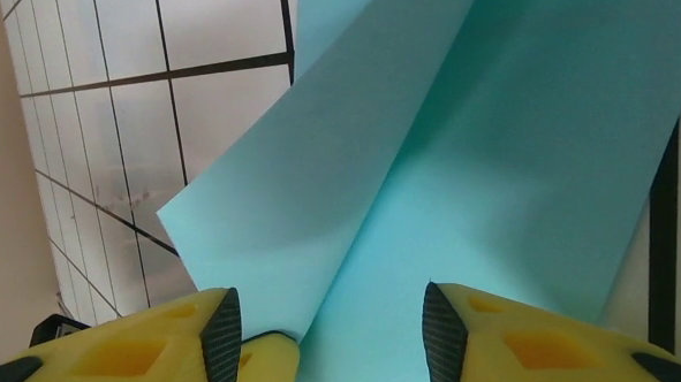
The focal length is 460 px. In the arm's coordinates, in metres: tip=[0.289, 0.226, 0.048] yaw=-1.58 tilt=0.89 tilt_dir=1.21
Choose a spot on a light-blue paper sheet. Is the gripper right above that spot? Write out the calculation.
Light-blue paper sheet: at (469, 131)
Where the gripper would land: (440, 256)
Error right in the picture ≈ 0.008 m
Error up in the picture ≈ 0.033 m
Picture right, in the arm's axes = (cos(yaw), sin(yaw)) = (cos(-1.58), sin(-1.58)) = (-0.009, -1.000)
Picture up, in the arm's axes = (-sin(yaw), cos(yaw)) = (1.000, -0.009)
Move = error right * picture right + error up * picture up = 0.008 * (-0.009, -1.000) + 0.033 * (1.000, -0.009) = (0.033, -0.008) m
Goal = tip + move = (0.289, 0.226) + (0.033, -0.008) = (0.322, 0.218) m
Distance to move = sqrt(0.033^2 + (-0.008)^2) = 0.034 m
Lined up (within 0.02 m)? 0.034 >= 0.02, so no
